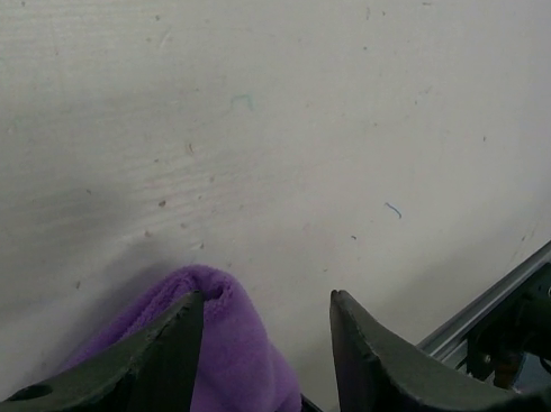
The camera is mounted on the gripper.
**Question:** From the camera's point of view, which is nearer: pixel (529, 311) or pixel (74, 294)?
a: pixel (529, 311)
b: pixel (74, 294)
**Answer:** b

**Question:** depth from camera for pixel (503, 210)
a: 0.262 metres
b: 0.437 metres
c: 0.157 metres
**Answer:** b

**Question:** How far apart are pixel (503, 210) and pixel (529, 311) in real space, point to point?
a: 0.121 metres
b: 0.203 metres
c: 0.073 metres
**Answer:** a

